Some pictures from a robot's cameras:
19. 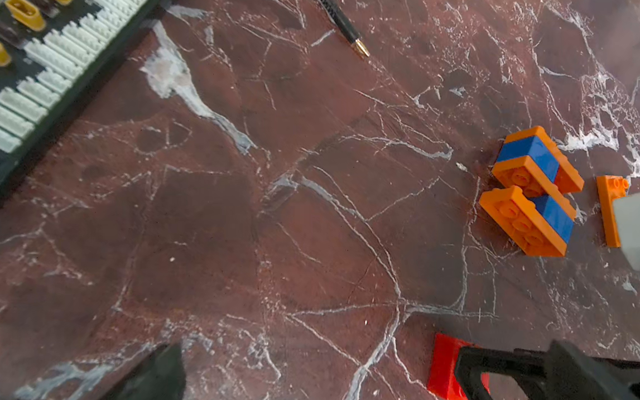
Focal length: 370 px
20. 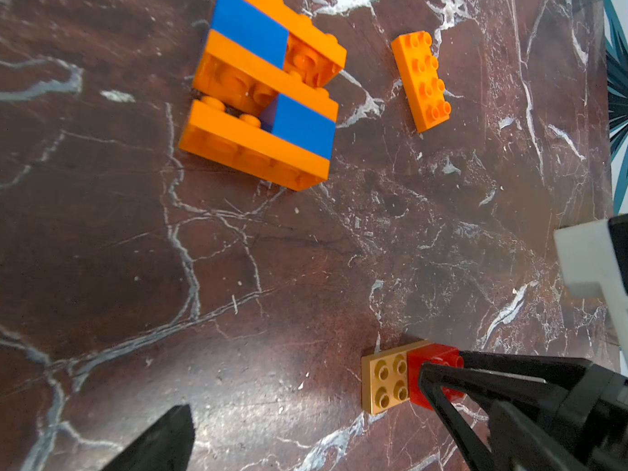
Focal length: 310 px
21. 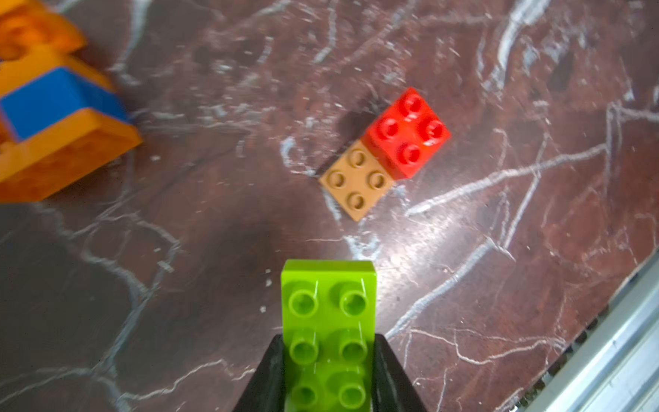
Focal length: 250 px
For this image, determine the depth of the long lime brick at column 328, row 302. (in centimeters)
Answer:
Around 8.1 cm.
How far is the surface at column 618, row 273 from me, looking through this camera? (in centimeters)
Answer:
Its depth is about 17.5 cm.
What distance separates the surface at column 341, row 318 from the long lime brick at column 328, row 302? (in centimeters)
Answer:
Estimated: 0.7 cm.
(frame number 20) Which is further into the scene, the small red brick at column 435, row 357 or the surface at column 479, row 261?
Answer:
It's the surface at column 479, row 261.
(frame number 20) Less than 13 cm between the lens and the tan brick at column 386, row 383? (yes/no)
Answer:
No
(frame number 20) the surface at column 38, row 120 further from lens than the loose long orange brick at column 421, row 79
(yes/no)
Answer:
No
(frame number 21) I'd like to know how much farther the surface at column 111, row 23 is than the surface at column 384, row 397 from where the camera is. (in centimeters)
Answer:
Close to 6.7 cm.
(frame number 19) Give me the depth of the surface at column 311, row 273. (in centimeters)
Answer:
Roughly 21.9 cm.
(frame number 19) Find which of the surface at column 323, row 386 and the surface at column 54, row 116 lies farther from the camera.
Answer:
the surface at column 323, row 386
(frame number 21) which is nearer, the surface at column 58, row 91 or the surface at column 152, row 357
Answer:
the surface at column 58, row 91
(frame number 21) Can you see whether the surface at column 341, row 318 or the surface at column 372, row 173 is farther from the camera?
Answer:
The surface at column 372, row 173, by depth.
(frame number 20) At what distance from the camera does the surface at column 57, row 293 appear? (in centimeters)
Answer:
Looks like 12.5 cm.
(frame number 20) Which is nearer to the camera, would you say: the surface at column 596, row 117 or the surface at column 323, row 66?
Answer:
The surface at column 323, row 66.
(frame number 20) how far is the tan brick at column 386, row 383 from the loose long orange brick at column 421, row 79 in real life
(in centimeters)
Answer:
20.4 cm or so.
